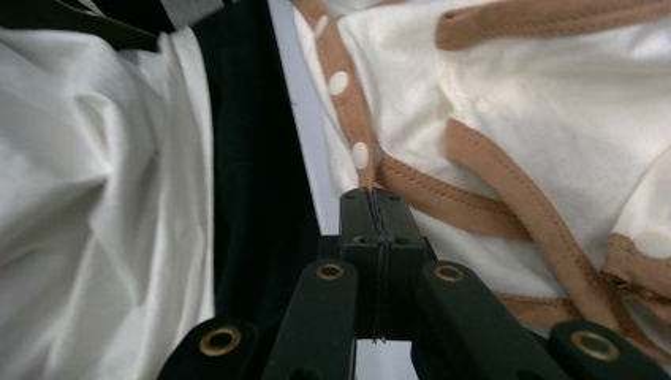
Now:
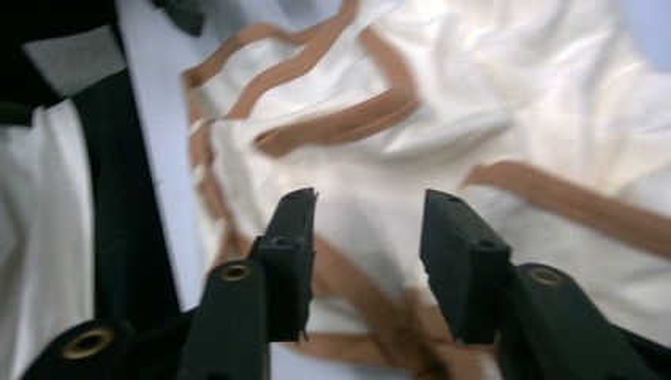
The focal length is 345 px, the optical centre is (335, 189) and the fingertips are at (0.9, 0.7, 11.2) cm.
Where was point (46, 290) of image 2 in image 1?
[176, 198]
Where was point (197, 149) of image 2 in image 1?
[332, 52]
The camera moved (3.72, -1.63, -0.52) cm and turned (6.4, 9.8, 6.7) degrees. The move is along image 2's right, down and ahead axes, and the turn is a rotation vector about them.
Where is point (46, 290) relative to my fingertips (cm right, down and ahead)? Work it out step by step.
In image 1: (176, 198)
Lens distortion: small
Without the rotation = (176, 198) rotated by (-6.4, -9.8, -6.7) degrees = (100, 264)
Parallax in x = 100 - 46 = 54 px
Pixels from centre = 100 - 335 = -235 px
Depth = (focal length · move right - pixels from centre · move ahead) / parallax = (345 · 3.72 - (-235) · (-0.52)) / 54 = (1283.4 - 122.2) / 54 = 1161.2 / 54 = 21.5 cm
Right of the camera ≈ -18.2 cm
Down from the camera ≈ 6.3 cm
Offset = (right, down, depth) - fingertips = (-18.2, 6.3, 21.5) - (0.9, 0.7, 11.2) = (-19.1, 5.6, 10.3) cm
Would closing now pinch that exact spot? no
